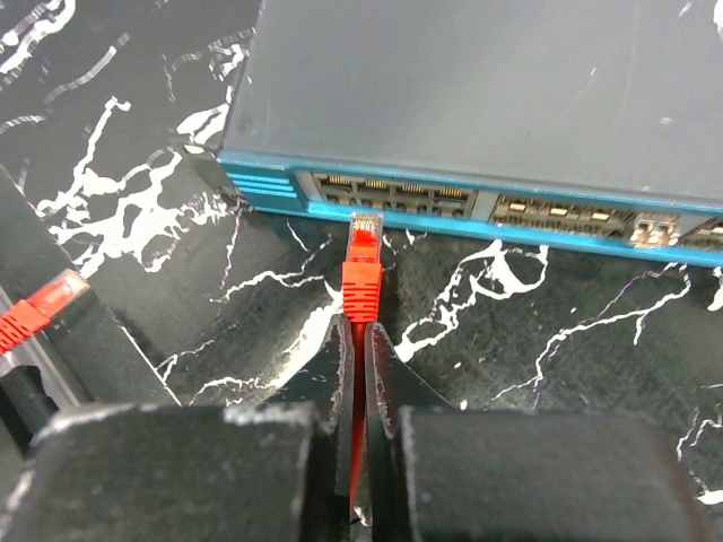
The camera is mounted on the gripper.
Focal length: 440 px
### In the actual world, the surface at (615, 318) is how far from the surface at (507, 201)?
2.6 in

### camera to the surface at (266, 185) distance pls
6.5 in

### Give the depth of the surface at (507, 201) relative to the camera.
5.9 in

### From the camera, how far is the surface at (406, 241)?
7.3 in

### how far behind the surface at (615, 318), depth-wise, is the surface at (72, 236)?
1.3 in

### For this image, determine the depth of the surface at (601, 75).
5.8 in

### depth of the surface at (221, 445)
1.3 in

